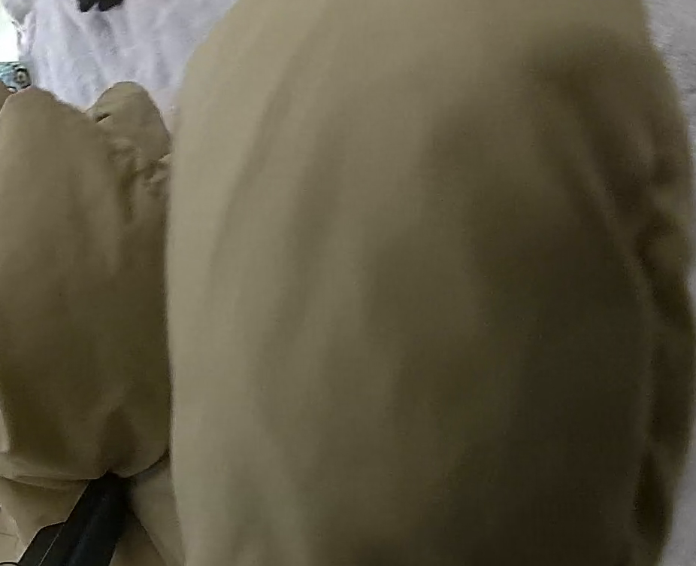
Question: Distance of point [544, 168] from the lens?
Answer: ~4.1 centimetres

Question: Distance of point [443, 142] from the lens?
Answer: ~4.4 centimetres

Question: Distance of point [514, 281] from the lens?
Answer: ~4.1 centimetres

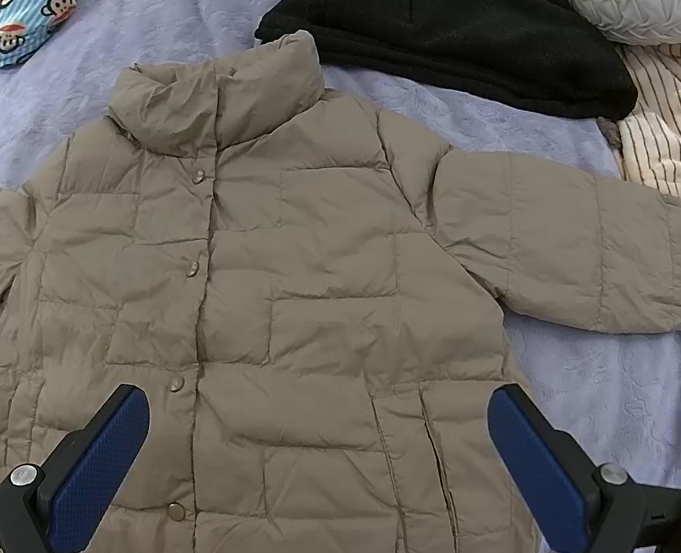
Question: Distance of point [297, 53] from the lens?
Answer: ~40.7 centimetres

Question: Distance of point [599, 365] from the lens?
Answer: ~33.4 centimetres

Question: Distance of point [224, 235] from the lens?
Answer: ~35.6 centimetres

